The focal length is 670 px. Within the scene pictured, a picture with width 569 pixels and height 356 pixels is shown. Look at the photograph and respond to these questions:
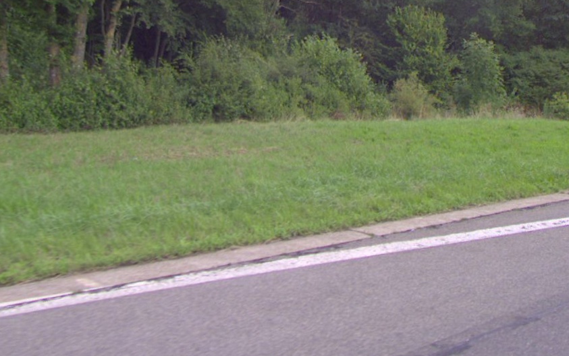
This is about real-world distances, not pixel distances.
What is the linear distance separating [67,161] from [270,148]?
14.2 ft

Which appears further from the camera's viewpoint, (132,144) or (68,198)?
(132,144)

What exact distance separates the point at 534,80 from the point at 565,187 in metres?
45.1

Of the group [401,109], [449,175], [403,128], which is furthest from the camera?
[401,109]

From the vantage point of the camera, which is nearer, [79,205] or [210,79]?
[79,205]

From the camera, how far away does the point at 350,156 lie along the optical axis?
42.2 ft

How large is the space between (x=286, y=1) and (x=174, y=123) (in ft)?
141

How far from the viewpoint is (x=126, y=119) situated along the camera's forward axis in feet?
52.8

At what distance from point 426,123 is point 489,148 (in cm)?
554

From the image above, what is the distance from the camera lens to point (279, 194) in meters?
8.49

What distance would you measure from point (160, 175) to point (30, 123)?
249 inches

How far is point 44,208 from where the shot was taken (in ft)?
23.5

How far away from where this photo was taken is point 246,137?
14909mm

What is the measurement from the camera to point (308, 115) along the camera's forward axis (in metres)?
20.1

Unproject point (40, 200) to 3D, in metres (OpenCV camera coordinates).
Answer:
(-2.82, 0.24, 7.78)

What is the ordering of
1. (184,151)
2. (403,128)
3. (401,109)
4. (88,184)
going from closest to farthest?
(88,184)
(184,151)
(403,128)
(401,109)

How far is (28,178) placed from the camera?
9.16 metres

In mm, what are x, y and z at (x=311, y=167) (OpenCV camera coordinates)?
(455, -186, 11431)

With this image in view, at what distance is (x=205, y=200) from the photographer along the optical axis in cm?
785

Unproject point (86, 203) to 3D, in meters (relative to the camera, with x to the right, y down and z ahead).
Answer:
(-2.20, 0.27, 7.48)

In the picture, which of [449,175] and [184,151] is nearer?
[449,175]

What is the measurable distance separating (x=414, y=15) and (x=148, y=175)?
42676mm

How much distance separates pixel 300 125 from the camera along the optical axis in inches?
703
